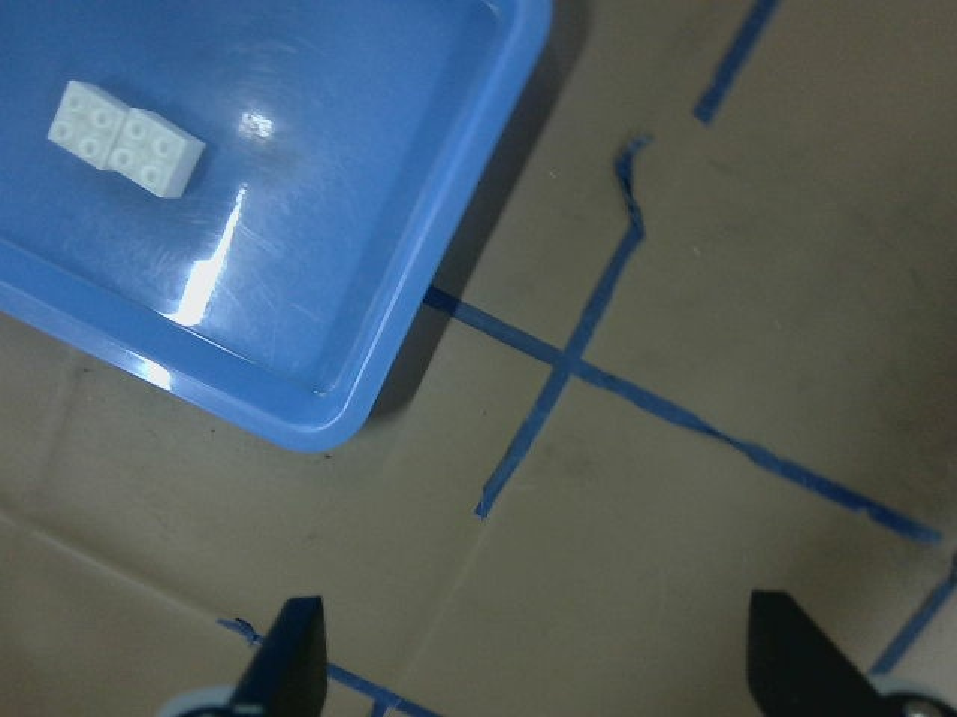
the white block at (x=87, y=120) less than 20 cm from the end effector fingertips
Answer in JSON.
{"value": false}
